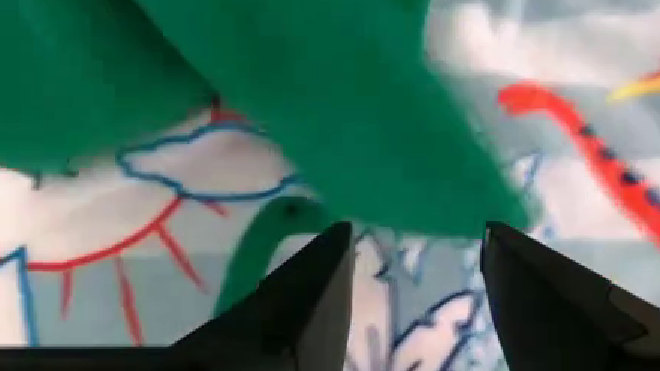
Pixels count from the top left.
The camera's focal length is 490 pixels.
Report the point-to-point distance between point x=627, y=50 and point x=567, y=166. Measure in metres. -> about 0.080 m
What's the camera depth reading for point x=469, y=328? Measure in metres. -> about 0.211 m
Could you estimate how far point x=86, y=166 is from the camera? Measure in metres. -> about 0.255 m
